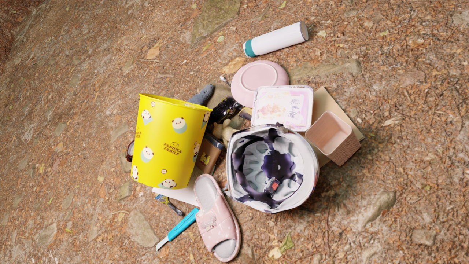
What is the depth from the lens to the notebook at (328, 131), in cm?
95.3
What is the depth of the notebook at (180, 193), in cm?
113.5
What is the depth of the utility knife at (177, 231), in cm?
106.8
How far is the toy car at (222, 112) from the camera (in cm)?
115.7
